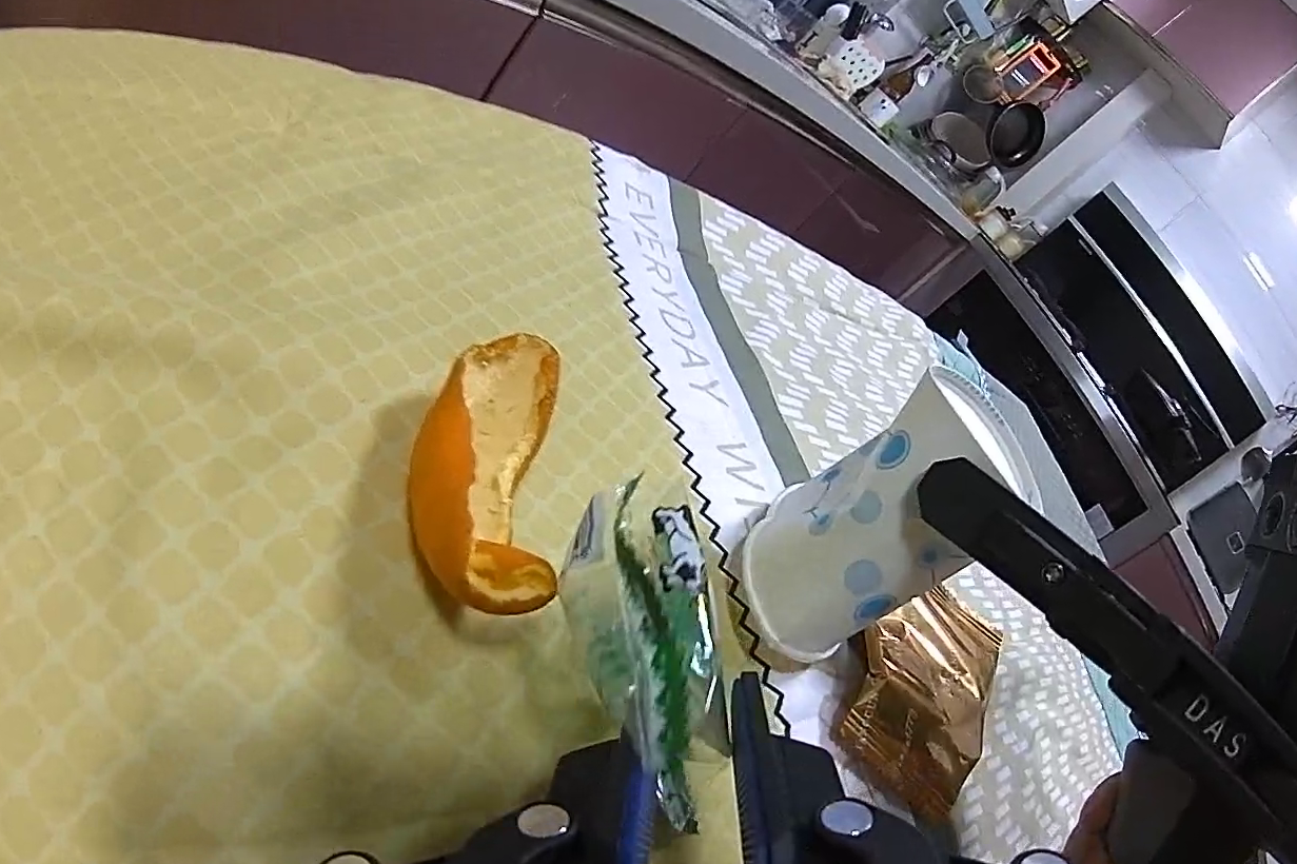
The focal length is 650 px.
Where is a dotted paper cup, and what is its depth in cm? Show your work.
Position in the image: (843, 546)
Opposite edges: (829, 468), (929, 587)
Span in pixels = sqrt((929 - 829)^2 + (587 - 468)^2) = 155 px
True span: about 3.9 cm
Distance = focal length * true span / span in pixels = 650 * 3.9 / 155 = 16.4 cm
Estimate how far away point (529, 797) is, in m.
0.104
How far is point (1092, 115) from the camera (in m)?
1.532
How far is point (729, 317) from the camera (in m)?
0.268
